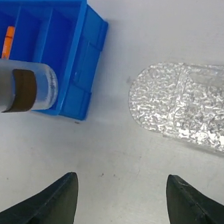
The remaining forward travel before the fingers are even with the bin @ column 48, row 27 is 0.388 m.
To be in line with the bin @ column 48, row 27, the fingertips should slide 0.138 m left.
